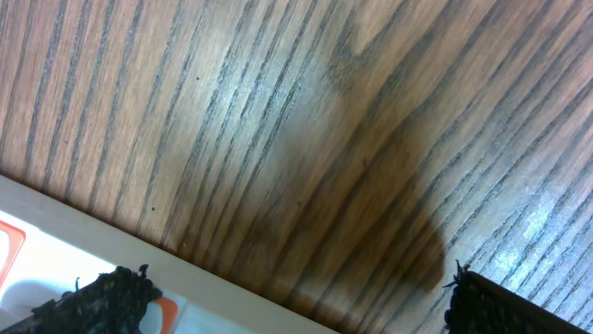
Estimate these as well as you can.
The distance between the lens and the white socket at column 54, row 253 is 10.2 cm.
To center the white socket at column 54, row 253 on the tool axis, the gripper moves 7.9 cm left and 0.5 cm up.
